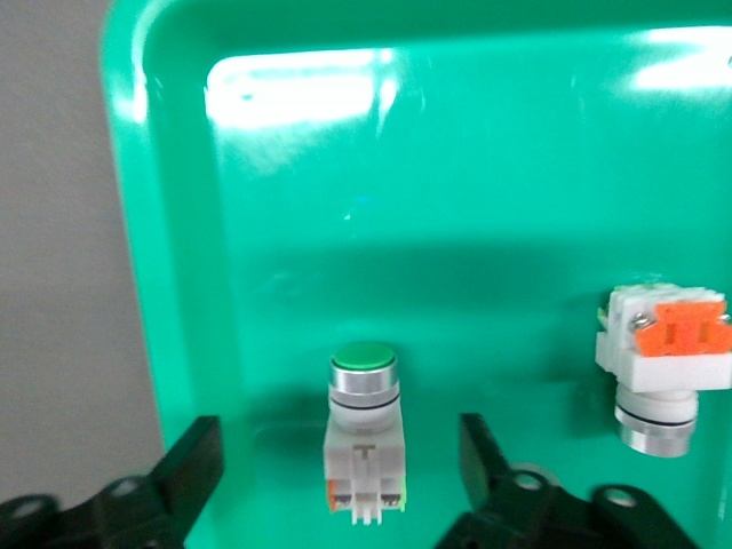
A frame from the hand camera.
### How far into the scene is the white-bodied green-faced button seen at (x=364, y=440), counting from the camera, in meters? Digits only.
0.164

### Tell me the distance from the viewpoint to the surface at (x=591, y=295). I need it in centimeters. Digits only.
18.4

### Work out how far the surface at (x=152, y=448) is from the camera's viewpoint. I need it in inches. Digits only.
8.0

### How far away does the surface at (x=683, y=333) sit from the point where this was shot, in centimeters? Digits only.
15.8

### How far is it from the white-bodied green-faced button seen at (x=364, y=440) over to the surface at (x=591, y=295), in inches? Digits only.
4.3

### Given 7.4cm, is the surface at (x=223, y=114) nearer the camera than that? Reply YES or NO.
NO

